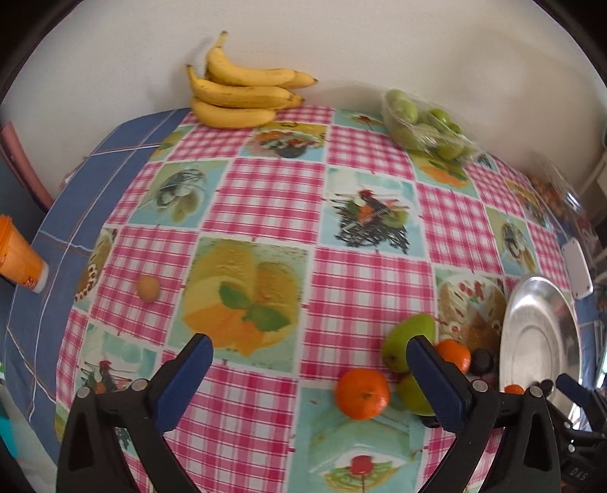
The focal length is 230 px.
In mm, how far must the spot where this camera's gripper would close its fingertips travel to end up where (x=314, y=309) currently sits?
70

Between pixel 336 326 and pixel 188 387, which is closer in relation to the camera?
pixel 188 387

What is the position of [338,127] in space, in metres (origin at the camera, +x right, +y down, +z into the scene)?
(0.052, -0.237, 0.341)

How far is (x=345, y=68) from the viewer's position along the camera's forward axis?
0.307 m

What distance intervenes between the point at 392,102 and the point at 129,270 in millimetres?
440

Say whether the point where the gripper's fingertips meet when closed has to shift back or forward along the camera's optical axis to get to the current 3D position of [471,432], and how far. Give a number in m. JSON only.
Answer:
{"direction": "back", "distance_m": 0.088}

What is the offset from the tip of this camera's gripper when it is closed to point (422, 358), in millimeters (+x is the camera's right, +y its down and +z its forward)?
(52, 7, -40)

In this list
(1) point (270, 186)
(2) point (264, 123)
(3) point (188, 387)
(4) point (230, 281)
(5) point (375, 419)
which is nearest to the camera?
(3) point (188, 387)

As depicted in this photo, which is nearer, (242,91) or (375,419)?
(375,419)

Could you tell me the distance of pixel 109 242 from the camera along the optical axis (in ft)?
0.724

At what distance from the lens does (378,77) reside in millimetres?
313

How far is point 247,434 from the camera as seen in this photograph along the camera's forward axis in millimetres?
147

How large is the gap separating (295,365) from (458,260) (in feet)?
0.697

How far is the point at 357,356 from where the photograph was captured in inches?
7.21

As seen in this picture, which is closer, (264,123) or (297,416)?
(297,416)

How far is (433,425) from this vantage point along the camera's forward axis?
0.140 m

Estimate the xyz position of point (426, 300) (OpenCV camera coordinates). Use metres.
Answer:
(0.118, 0.032, 0.208)

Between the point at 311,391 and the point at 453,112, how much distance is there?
1.743 feet

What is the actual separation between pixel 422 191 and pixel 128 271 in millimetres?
379

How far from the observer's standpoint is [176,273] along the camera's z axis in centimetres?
20.8

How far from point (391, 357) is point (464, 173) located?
1.134 feet

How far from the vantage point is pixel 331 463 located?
0.138 m

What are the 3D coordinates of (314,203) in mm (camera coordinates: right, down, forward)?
(7, -72, 254)

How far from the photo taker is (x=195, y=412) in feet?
0.496

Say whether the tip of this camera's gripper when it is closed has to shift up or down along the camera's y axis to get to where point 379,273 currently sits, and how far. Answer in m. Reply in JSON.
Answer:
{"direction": "up", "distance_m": 0.029}

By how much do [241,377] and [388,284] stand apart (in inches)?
6.18

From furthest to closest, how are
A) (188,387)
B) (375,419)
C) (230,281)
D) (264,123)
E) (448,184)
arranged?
(264,123), (448,184), (230,281), (375,419), (188,387)
